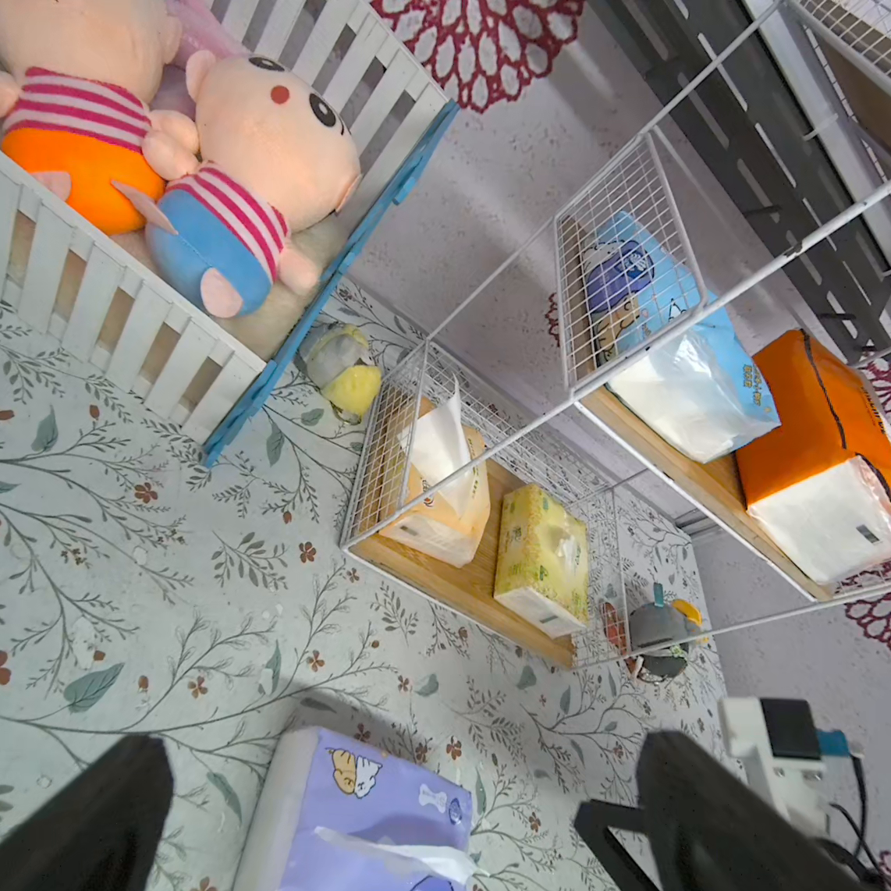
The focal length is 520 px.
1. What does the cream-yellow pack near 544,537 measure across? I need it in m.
Around 0.100 m.
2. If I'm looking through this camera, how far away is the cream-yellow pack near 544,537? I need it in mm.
Around 530 mm.
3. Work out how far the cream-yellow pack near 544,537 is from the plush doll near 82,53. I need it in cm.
Around 49.6 cm.
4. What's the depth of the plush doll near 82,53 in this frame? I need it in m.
Around 0.315 m.
